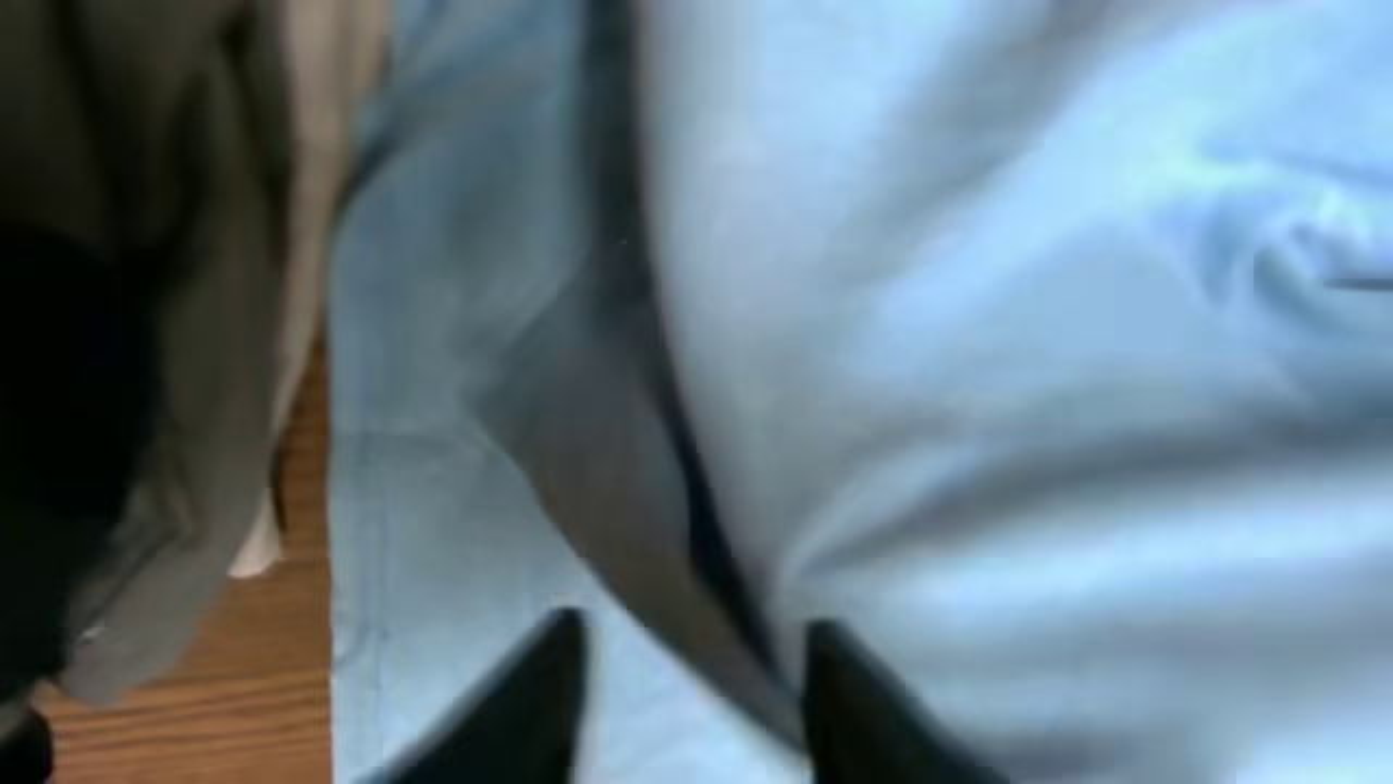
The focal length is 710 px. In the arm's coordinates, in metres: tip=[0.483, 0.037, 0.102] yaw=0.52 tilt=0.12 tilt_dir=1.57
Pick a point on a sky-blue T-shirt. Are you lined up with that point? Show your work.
Sky-blue T-shirt: at (1024, 327)
Spot straight below the gripper: (673, 389)
Offset right in the image ≈ 0.100 m
Offset up in the image ≈ 0.014 m
Image right, in the arm's axes = (cos(yaw), sin(yaw)) = (cos(0.52), sin(0.52)) = (0.868, 0.497)
Image up, in the arm's axes = (-sin(yaw), cos(yaw)) = (-0.497, 0.868)
Move = offset right × image right + offset up × image up = 0.100 × (0.868, 0.497) + 0.014 × (-0.497, 0.868) = (0.080, 0.062) m
Target = tip + move = (0.483, 0.037) + (0.080, 0.062) = (0.563, 0.099) m
Length of the move = √(0.080² + 0.062²) = 0.101 m
Lined up (within 0.02 m)? 0.101 ≥ 0.02, so no
